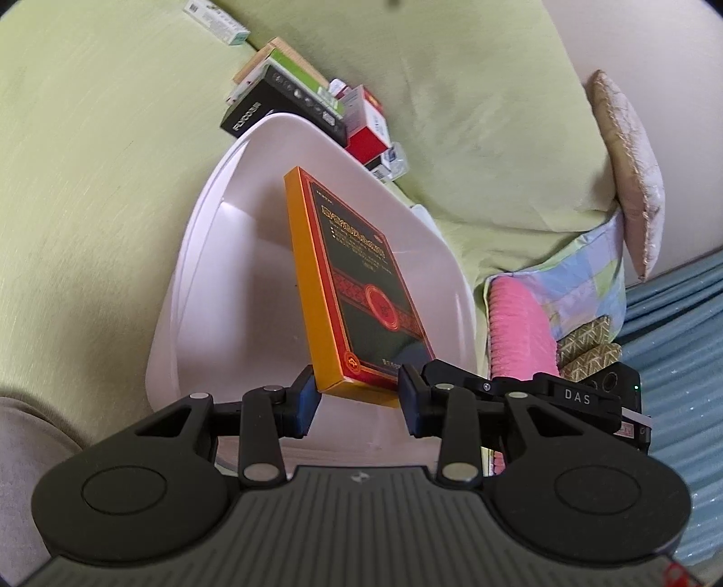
Query: Which of the open white tub at pixel (x=198, y=252) and the flat black-and-orange box at pixel (x=356, y=289) is at the greater distance from the camera?
Result: the flat black-and-orange box
Query: Tell me the distance between the camera and the surface at (x=626, y=346).
Result: 121.2cm
Query: Tell me which of the surface at (x=500, y=264) and the surface at (x=305, y=269) is more distant from the lens.
Result: the surface at (x=500, y=264)
Query: The surface at (x=566, y=216) — depth?
Result: 65.2cm
Query: Need depth of the surface at (x=381, y=98) from the camera.
Result: 47.2cm
Query: Could you estimate how far the surface at (x=137, y=221) is from the camera?
Result: 22.0cm
Query: Could you estimate how far the surface at (x=308, y=128) is from the camera?
Result: 21.8cm
